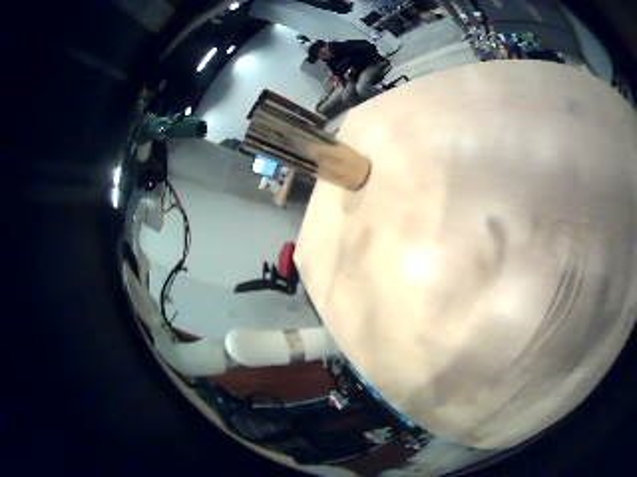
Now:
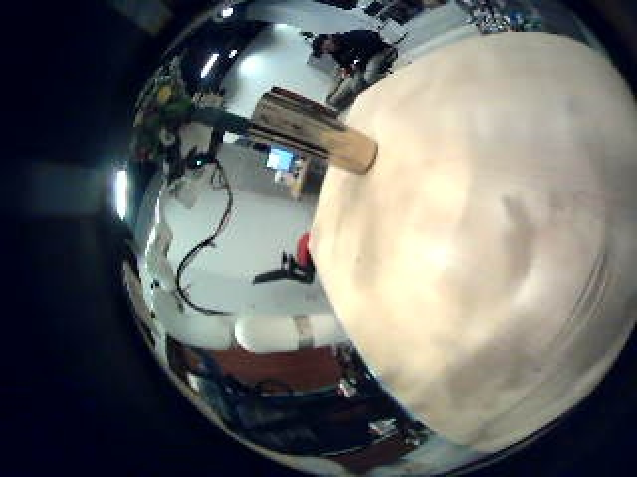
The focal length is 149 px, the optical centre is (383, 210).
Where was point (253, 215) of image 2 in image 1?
[237, 221]
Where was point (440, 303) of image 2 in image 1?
[429, 316]
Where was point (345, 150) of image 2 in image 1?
[336, 165]
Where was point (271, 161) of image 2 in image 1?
[257, 166]
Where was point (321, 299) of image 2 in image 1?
[305, 311]
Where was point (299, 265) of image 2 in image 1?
[281, 275]
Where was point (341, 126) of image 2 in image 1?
[332, 140]
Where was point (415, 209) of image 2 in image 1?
[405, 229]
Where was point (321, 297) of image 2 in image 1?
[305, 309]
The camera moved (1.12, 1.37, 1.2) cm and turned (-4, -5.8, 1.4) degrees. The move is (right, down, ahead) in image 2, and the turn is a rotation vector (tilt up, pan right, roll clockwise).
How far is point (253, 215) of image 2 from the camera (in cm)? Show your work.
Match in image 1: (237, 221)
Lens distortion: too large to triangulate
Depth ≈ 193.9 cm
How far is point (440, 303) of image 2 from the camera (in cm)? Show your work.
Match in image 1: (429, 316)
Lens distortion: too large to triangulate
Depth ≈ 15.5 cm
